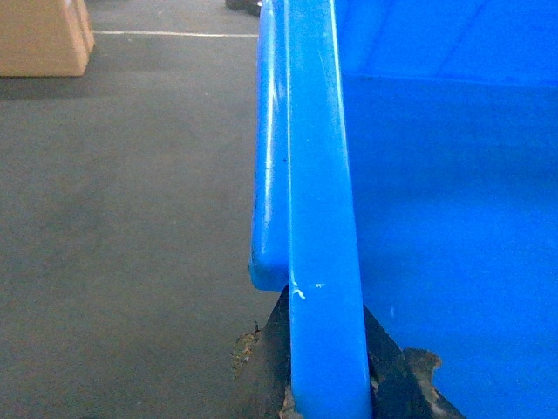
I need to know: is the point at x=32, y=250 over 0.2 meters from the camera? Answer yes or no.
Yes

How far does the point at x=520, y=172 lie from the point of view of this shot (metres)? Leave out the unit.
0.278

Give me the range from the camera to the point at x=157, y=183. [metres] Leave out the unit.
0.557

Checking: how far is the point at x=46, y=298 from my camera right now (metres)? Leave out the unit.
0.401

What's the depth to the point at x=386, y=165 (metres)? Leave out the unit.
0.265

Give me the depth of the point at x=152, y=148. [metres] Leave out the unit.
0.624

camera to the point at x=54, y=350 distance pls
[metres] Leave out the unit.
0.361

